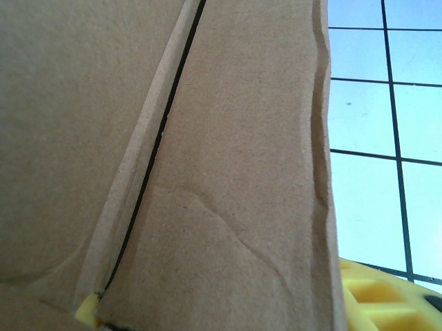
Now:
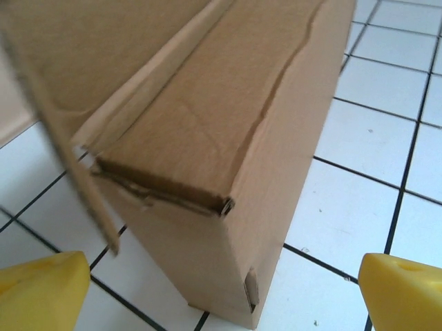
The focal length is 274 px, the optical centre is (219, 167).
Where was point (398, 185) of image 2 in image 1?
[394, 156]
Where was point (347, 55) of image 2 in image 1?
hidden
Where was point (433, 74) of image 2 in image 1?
[388, 29]
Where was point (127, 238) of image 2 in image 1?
hidden
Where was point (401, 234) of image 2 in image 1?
[412, 206]
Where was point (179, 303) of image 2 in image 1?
out of view
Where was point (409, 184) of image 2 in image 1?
[403, 152]
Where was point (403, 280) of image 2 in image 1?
on the gripper
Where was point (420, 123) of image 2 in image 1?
[393, 83]
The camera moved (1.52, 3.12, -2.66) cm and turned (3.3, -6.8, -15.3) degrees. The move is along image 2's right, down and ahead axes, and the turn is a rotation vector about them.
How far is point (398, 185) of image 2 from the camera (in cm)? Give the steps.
Match in image 1: (394, 156)
Lens distortion: small
Without the rotation = (394, 156) rotated by (-3.3, 6.8, 15.3) degrees = (438, 227)
Shift in y = 227 - 185 = 42 px
Pixels from centre = 227 - 167 = 60 px
Depth = (focal length × move down - pixels from centre × move ahead) / shift = (274 × 3.12 - 60 × (-2.66)) / 42 = (854.88 - (-159.6)) / 42 = 1014.48 / 42 = 24.2 cm
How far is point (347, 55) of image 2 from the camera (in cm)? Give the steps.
Match in image 1: hidden, so can't triangulate
Estimated depth ≈ 38.0 cm
